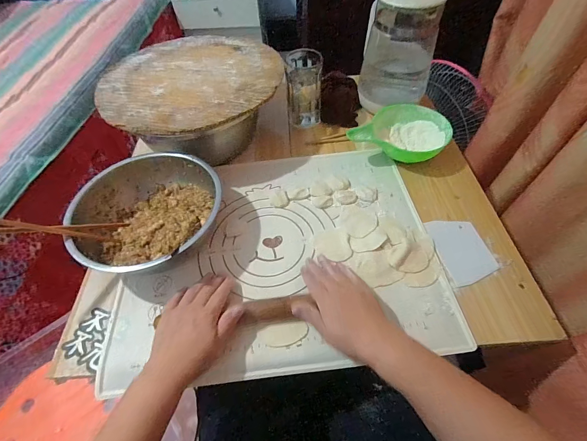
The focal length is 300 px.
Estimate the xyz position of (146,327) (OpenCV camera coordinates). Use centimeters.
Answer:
(-21.0, 15.3, 42.6)

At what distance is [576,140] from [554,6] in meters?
0.232

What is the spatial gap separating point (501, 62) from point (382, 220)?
0.579 m

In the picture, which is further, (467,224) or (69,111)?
(69,111)

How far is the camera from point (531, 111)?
588 millimetres

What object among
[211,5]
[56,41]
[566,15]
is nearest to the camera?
[566,15]

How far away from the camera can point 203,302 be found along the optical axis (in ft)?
1.290

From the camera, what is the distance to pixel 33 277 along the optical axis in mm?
742

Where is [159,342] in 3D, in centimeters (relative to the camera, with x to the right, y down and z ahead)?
(-16.3, 14.9, 36.3)

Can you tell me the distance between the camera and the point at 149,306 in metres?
0.445

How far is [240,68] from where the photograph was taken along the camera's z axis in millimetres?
600

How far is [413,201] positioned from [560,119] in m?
0.310

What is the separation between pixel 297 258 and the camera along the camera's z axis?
0.480 metres

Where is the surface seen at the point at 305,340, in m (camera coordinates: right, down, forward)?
(0.016, 0.164, 0.405)

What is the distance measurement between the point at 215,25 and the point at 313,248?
1.600 meters

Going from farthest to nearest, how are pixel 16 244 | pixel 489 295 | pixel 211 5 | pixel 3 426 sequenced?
pixel 211 5 > pixel 16 244 > pixel 3 426 > pixel 489 295

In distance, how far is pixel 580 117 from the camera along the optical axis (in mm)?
516

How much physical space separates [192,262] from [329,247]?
22.5cm

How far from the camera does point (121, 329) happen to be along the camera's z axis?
426 millimetres

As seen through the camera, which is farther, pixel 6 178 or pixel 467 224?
pixel 6 178

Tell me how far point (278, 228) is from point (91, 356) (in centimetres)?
32.2

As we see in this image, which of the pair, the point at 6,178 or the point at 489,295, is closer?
the point at 489,295

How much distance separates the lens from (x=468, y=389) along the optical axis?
30.9 cm
